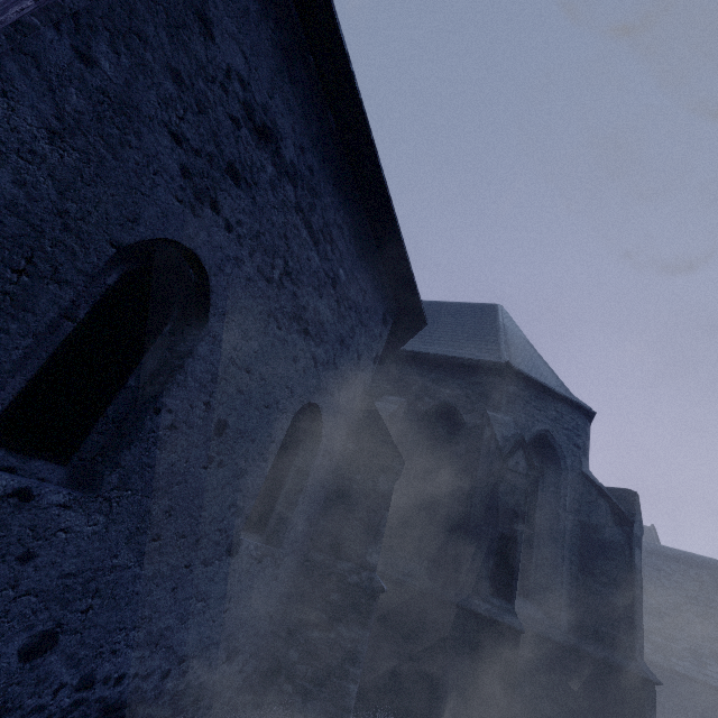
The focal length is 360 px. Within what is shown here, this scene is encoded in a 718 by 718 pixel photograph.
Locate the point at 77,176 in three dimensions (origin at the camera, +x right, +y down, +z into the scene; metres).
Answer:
(-1.89, -1.22, 2.41)

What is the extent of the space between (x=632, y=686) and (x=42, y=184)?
1018 centimetres

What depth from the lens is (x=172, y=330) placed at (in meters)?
3.38

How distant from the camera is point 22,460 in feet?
8.10

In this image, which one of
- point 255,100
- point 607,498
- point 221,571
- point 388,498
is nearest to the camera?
point 255,100

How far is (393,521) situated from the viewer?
26.3 feet

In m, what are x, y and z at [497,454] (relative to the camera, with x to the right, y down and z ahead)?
(2.70, 1.87, 6.99)

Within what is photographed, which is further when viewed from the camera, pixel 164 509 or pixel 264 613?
pixel 264 613

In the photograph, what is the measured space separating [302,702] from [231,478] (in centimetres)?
338

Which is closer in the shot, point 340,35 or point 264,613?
point 340,35

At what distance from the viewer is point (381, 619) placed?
21.3ft

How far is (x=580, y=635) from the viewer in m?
7.00

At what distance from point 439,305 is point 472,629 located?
1093 cm

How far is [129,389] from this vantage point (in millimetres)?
3074

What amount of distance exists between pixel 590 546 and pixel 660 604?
16272mm

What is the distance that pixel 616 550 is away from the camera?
24.1 feet

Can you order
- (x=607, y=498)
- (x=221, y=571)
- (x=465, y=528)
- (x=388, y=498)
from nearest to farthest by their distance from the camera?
(x=221, y=571)
(x=388, y=498)
(x=465, y=528)
(x=607, y=498)

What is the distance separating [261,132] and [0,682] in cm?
494

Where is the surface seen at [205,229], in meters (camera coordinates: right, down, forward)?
(-1.43, -1.21, 3.35)

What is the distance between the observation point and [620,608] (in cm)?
683

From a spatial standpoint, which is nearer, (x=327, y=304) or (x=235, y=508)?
(x=235, y=508)

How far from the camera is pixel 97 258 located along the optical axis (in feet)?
8.41

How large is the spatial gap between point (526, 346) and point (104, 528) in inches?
450
